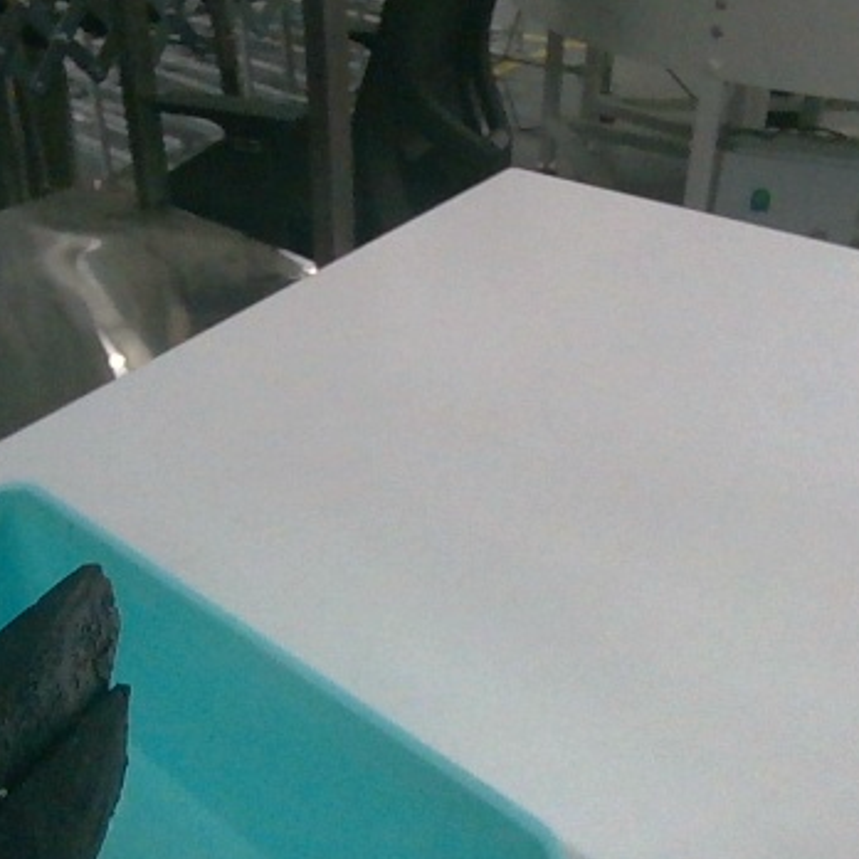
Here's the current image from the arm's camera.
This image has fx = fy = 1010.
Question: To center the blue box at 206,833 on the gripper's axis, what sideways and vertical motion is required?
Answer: 9.0 cm to the left / 24.5 cm down

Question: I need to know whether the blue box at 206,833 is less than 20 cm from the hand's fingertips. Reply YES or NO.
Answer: NO

